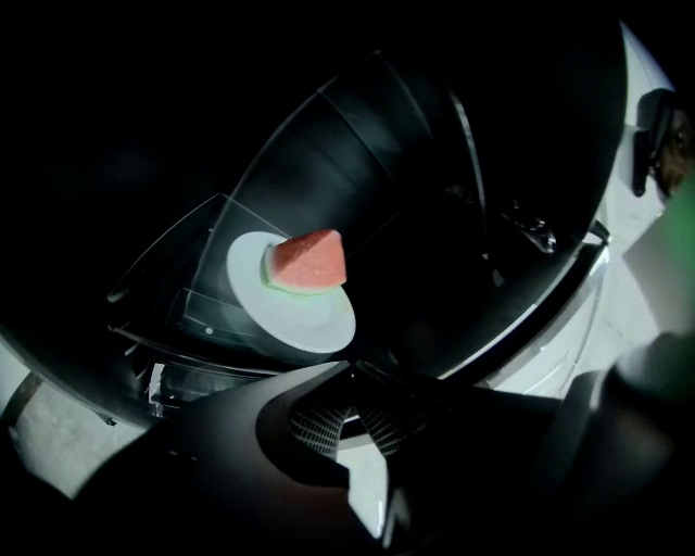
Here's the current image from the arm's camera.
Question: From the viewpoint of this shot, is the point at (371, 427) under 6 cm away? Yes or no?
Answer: no

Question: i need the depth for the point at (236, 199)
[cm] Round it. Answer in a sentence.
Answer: The depth is 21 cm.

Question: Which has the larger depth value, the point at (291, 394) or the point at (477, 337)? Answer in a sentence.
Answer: My answer is the point at (477, 337).

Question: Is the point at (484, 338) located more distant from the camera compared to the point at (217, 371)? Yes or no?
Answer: no

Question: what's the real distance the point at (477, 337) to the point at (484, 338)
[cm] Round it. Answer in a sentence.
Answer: My estimate is 1 cm.

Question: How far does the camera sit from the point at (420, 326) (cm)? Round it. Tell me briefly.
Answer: Somewhere near 25 cm.

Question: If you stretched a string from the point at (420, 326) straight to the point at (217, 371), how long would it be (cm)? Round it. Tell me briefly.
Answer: roughly 48 cm

